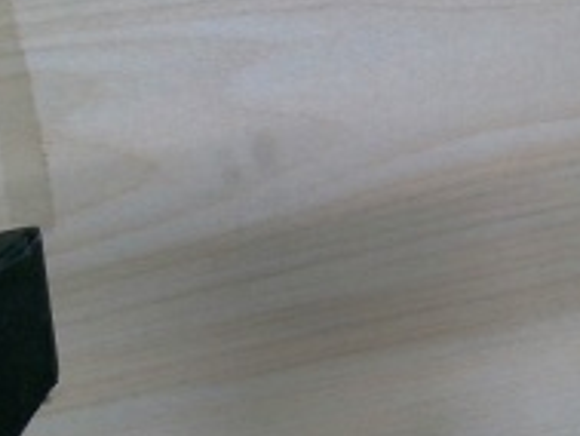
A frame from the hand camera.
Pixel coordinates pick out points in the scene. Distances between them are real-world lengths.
Distance between the point at [271, 81] and the point at [283, 179] please Answer: 0.022 metres
Between the point at [182, 87] and the point at [544, 164], how far is it? Answer: 0.082 metres
What depth does the camera see the point at [283, 179] at? Answer: 0.147 metres
please estimate depth for the point at [342, 360] Answer: 0.142 metres
